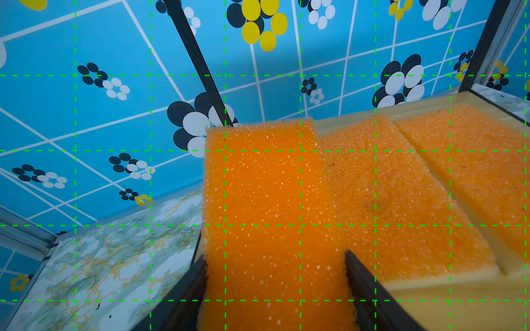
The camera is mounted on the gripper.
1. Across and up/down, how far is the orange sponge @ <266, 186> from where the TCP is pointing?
Slide 0.2 in to the left and 1.2 in up.
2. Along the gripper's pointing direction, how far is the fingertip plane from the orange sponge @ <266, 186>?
It's 0.7 in.
